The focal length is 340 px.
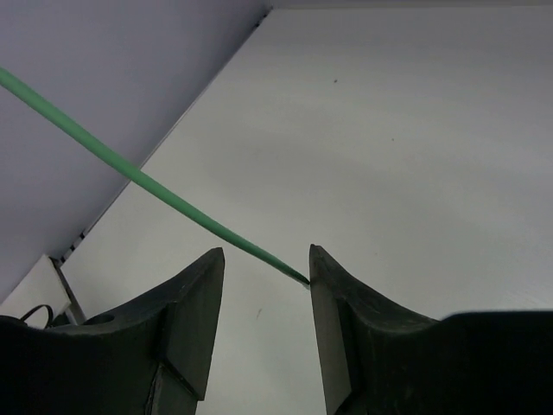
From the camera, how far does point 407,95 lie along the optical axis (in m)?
0.448

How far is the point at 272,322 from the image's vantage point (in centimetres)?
38.0

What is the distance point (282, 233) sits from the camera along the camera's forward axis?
1.429ft

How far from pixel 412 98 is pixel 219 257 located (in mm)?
396

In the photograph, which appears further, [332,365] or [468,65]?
[468,65]

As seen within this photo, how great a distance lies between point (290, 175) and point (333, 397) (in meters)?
0.398

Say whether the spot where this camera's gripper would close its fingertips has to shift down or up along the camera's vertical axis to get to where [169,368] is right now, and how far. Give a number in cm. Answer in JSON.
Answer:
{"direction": "down", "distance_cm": 1.7}

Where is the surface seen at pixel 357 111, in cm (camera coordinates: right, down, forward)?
(11.1, -13.7, 47.7)

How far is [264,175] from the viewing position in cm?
50.3

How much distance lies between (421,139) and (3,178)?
687 mm

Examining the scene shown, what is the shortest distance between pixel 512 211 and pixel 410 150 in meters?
0.130

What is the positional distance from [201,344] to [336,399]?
45 mm

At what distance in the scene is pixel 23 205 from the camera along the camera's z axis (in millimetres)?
635

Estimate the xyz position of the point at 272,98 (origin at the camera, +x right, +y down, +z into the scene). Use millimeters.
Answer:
(-10, -191, 586)

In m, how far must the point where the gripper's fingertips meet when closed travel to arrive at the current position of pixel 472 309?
0.238

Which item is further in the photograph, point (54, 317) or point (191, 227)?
point (54, 317)

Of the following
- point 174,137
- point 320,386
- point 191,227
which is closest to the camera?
point 320,386

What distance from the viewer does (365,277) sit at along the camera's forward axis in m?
0.356

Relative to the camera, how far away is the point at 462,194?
349 millimetres

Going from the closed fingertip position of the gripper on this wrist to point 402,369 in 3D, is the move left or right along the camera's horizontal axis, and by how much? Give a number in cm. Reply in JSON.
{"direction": "right", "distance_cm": 2.3}

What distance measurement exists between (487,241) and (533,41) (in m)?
0.263

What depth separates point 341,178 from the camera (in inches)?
17.04

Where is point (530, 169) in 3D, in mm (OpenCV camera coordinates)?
(246, -39, 328)

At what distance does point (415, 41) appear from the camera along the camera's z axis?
49.0 centimetres

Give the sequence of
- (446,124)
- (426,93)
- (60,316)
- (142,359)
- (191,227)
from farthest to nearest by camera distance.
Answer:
(60,316)
(191,227)
(426,93)
(446,124)
(142,359)

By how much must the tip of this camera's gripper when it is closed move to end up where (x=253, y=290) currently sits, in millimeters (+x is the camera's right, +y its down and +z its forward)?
(-25, 78, 264)
